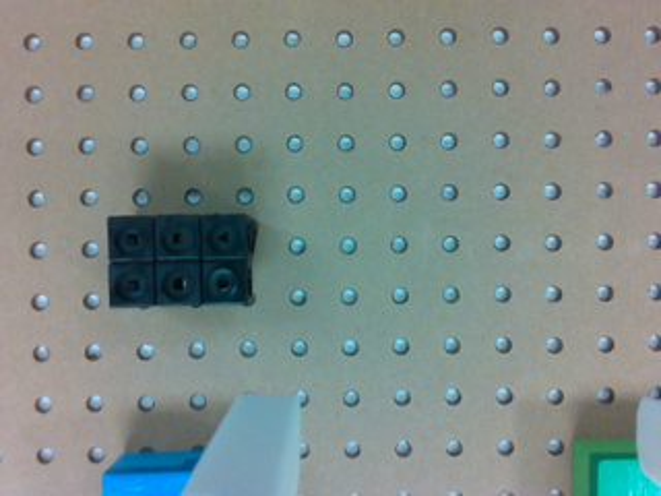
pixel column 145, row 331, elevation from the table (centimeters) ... 0.0
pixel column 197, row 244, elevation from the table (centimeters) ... 3.8
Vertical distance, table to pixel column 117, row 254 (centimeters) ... 3.8
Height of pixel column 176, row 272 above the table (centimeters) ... 3.9
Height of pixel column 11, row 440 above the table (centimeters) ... 0.0
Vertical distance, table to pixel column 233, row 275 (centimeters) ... 4.2
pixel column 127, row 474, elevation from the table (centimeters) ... 2.7
